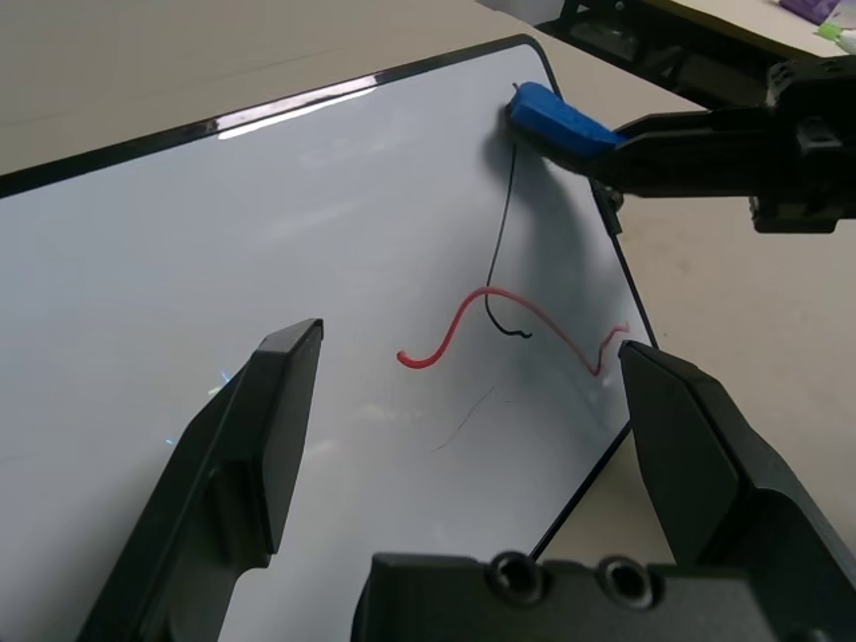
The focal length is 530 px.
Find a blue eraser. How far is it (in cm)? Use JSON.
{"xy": [537, 107], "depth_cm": 22.6}
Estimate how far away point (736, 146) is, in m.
0.21
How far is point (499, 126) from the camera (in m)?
0.23
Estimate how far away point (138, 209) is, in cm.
14.0
